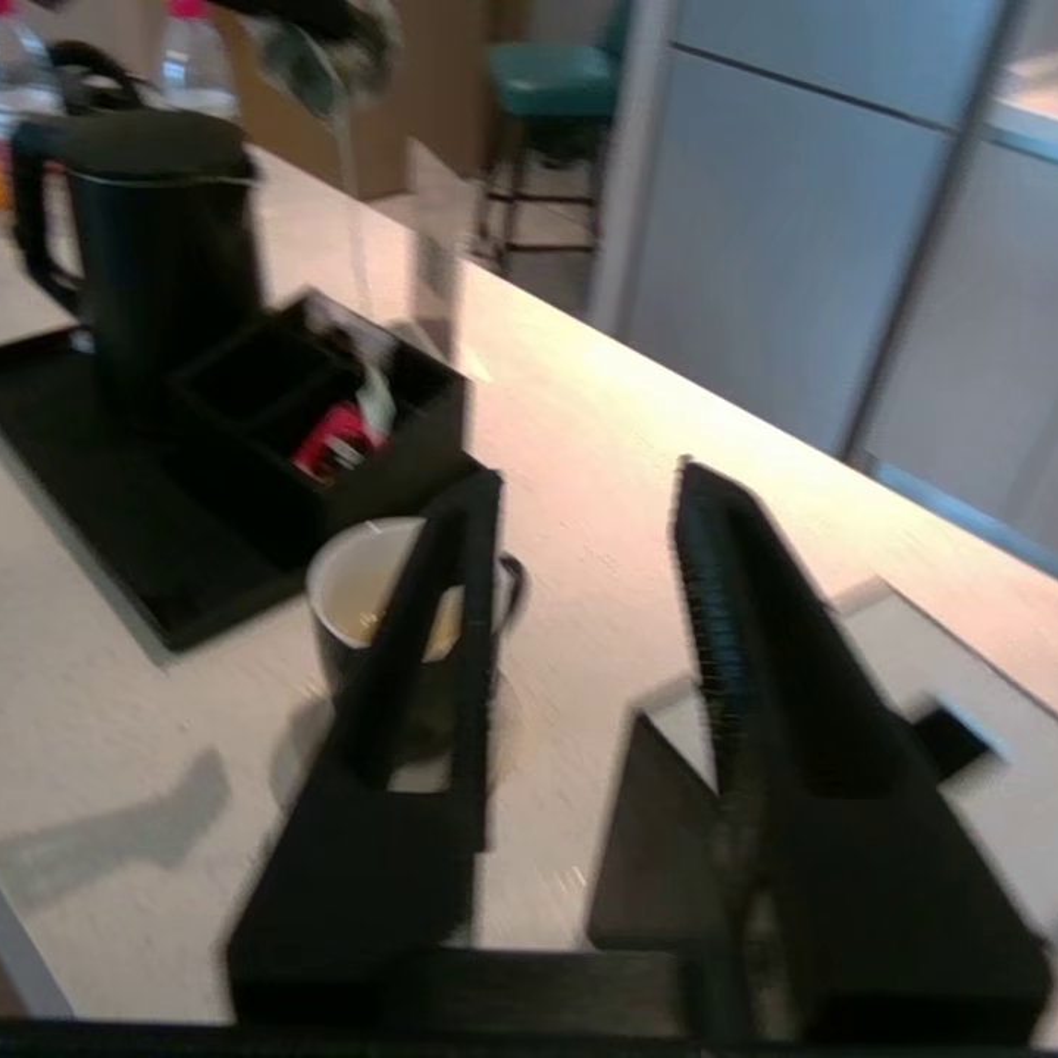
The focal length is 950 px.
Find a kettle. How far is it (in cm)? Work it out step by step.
Pixel: (163, 299)
Opposite edges: (129, 110), (148, 429)
Apparent span = sqrt((148 - 129)**2 + (429 - 110)**2) = 320 px
True span ~ 20.7 cm
Distance = focal length * true span / apparent span = 950 * 20.7 / 320 = 61.5 cm
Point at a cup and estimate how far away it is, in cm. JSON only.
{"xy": [359, 563], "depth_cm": 46.3}
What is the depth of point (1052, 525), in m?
1.606
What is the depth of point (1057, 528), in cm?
159.9
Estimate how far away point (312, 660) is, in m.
0.519
